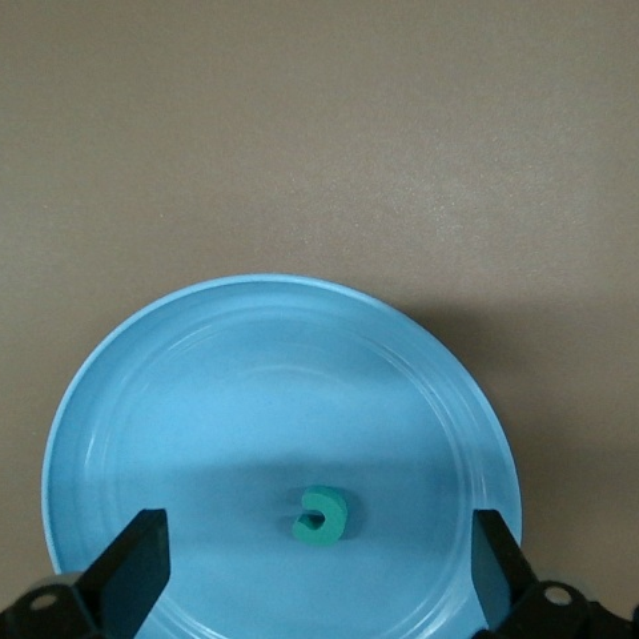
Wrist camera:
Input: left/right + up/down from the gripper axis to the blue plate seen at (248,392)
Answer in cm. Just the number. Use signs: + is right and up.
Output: (-3.6, 2.7)
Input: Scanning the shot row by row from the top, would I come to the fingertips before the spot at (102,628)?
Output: yes
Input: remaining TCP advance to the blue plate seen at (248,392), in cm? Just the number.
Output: 6.5
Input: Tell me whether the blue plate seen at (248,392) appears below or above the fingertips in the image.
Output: above
